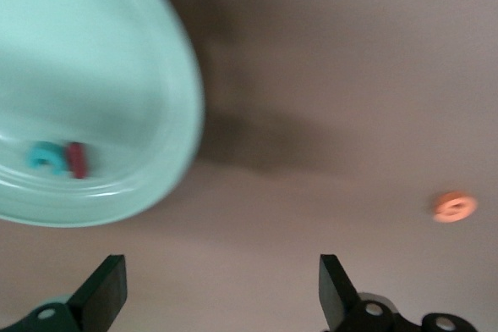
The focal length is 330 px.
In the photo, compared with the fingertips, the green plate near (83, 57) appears higher.
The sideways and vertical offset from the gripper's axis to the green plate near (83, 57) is 3.1 inches to the left and 4.1 inches up.
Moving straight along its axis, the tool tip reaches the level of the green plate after 1.0 inches.
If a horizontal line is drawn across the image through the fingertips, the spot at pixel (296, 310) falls below it.
